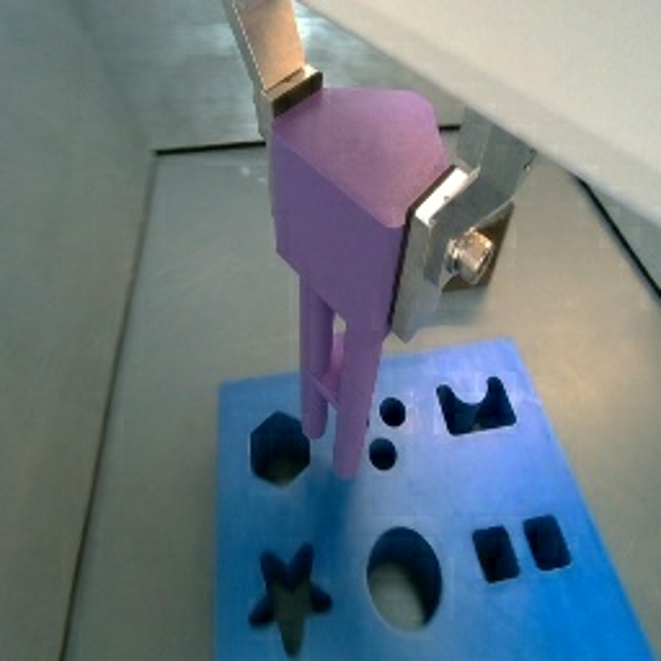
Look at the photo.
From the surface at (450, 287) to the blue block at pixel (530, 478) it is 18.2 centimeters.
For the surface at (540, 339) versus the blue block at pixel (530, 478), closer to the camera is the blue block at pixel (530, 478).
A string stretched from the surface at (540, 339) to the surface at (383, 391) would measure 18.6 centimeters.
From the camera's viewpoint, the farther of the surface at (450, 287) and the surface at (210, 125) is the surface at (210, 125).
The distance from the camera to the surface at (419, 109) is 14.5 centimeters.
